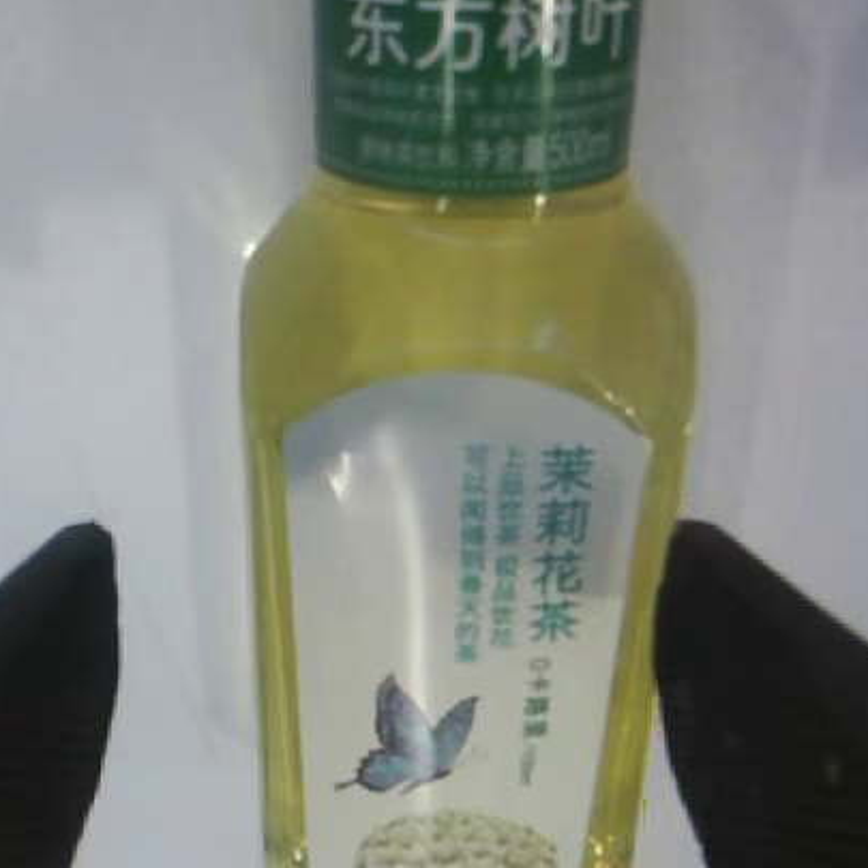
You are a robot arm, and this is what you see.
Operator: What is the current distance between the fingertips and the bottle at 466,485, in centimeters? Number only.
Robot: 1.5
